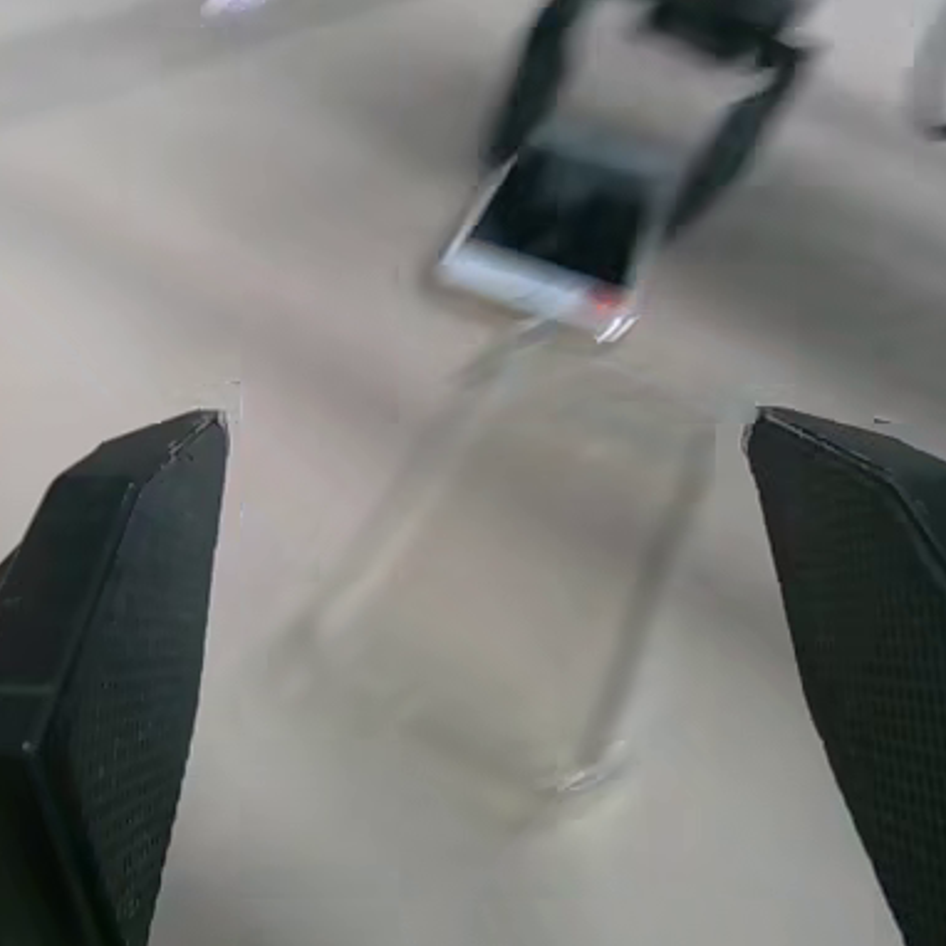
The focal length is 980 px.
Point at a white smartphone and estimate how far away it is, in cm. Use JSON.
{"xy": [560, 234], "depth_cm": 30.2}
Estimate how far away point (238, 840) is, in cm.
14.6
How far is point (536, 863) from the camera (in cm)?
15.2
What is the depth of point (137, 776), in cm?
7.0
